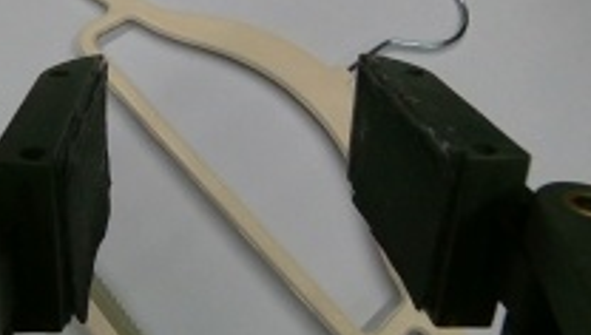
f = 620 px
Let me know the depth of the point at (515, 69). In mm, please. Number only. 271
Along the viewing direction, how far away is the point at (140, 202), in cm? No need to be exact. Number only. 20
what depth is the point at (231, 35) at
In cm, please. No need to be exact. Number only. 24
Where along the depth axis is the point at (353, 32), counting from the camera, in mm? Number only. 258
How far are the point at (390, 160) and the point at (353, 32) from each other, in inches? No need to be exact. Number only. 7
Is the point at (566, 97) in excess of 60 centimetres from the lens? no
